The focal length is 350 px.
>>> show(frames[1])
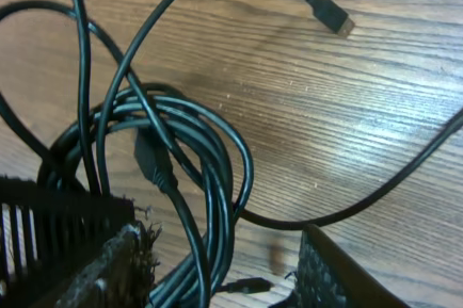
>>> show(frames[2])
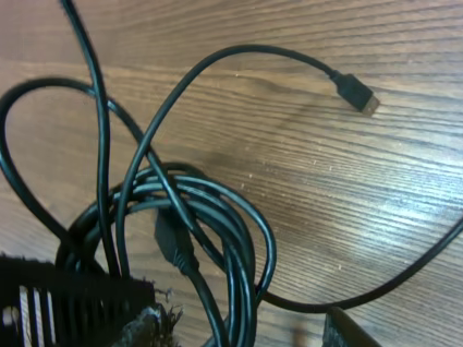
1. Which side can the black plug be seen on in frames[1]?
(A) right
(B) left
A
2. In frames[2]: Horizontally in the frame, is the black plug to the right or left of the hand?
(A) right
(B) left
A
